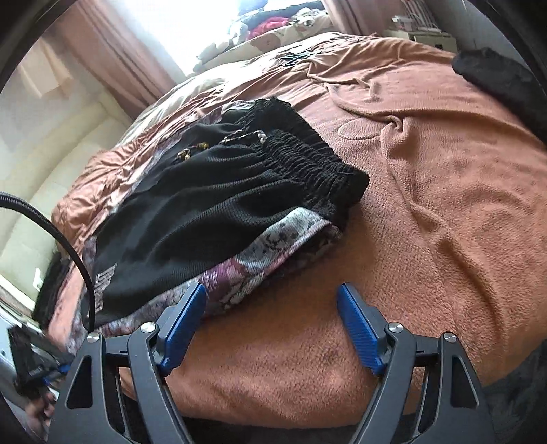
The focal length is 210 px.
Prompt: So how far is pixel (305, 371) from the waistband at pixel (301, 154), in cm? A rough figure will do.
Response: 15

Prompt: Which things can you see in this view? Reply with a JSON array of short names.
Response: ["dark garment with patterned trim", "orange-brown bedspread", "bed", "blue-tipped gripper fingers", "black cable", "curtain"]

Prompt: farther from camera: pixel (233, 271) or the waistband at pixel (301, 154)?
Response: waistband at pixel (301, 154)

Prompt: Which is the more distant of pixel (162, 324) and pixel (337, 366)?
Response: pixel (337, 366)

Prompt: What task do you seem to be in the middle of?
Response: I seem to be folding or handling a dark garment laid out on a bed.

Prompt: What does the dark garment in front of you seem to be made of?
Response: It seems to be made of soft, dark fabric with a gathered elastic section.

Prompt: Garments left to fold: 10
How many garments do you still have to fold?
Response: 10 garments

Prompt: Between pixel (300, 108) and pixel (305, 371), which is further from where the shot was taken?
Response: pixel (300, 108)

